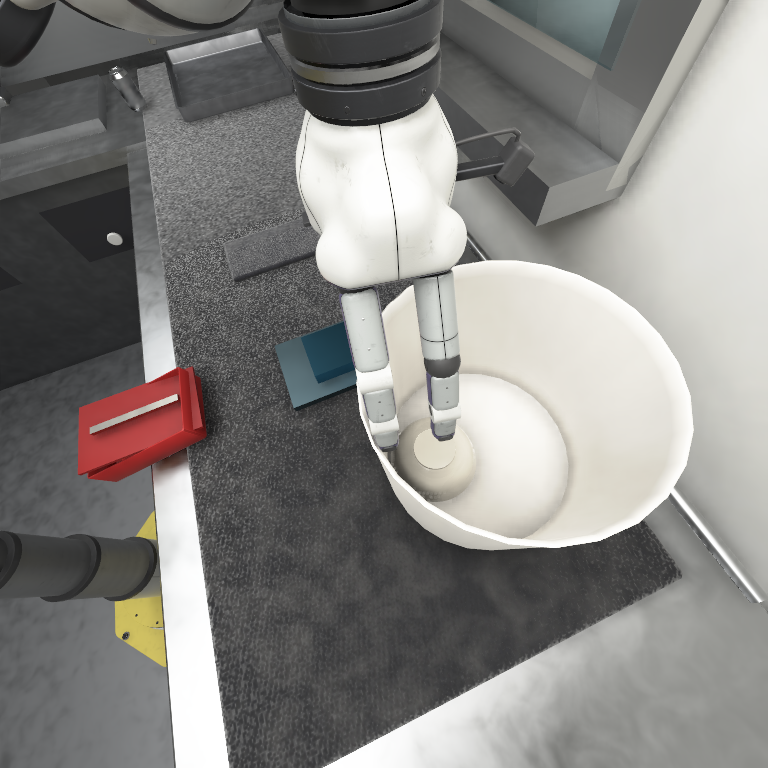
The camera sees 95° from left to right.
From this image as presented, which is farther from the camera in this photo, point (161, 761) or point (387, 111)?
point (161, 761)

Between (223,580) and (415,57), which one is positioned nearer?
(415,57)

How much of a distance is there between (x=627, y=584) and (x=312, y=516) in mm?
491

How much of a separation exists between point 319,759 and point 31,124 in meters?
2.04

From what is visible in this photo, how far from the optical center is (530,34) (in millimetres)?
553

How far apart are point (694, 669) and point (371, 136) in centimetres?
74.4

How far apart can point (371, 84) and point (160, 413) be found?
0.67 meters

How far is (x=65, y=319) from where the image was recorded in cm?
169.8

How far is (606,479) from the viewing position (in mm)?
449

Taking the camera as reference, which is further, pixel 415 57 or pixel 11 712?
pixel 11 712

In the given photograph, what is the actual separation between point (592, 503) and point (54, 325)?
7.514 ft

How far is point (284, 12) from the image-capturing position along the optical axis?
0.17 m

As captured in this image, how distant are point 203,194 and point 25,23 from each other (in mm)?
772

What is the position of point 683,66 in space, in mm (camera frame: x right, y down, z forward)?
(337, -357, 394)

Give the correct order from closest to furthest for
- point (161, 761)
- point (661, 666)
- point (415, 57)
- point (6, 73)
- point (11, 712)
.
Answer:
point (415, 57)
point (661, 666)
point (161, 761)
point (11, 712)
point (6, 73)

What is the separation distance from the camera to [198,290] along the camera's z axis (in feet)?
2.84

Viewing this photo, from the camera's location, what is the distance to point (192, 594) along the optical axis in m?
0.57

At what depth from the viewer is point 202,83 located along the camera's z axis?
1416mm

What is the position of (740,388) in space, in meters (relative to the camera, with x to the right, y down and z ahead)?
(0.486, 0.006, 0.478)

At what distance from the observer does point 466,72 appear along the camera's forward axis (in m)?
0.64

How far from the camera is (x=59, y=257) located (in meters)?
1.47

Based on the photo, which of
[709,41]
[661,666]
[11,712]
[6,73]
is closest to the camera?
[709,41]

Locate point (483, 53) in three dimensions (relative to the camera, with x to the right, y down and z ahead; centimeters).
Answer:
(18.1, -60.2, 63.8)
